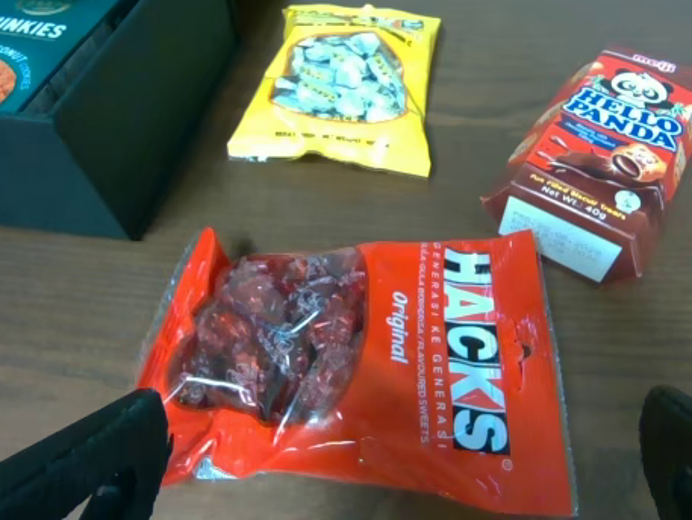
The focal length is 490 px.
Operator: whats the distance to the Hello Panda pack at (601, 156) from the gripper fingers
Use centimeters.
Robot: 19
